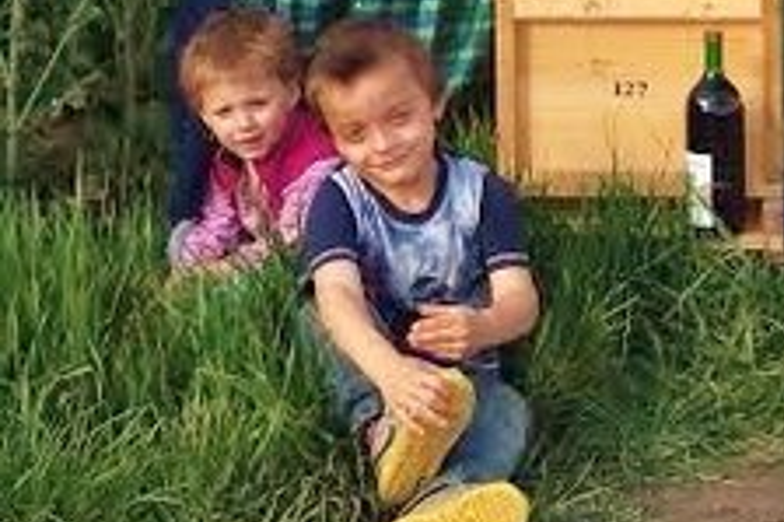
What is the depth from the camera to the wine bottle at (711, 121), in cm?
500.4
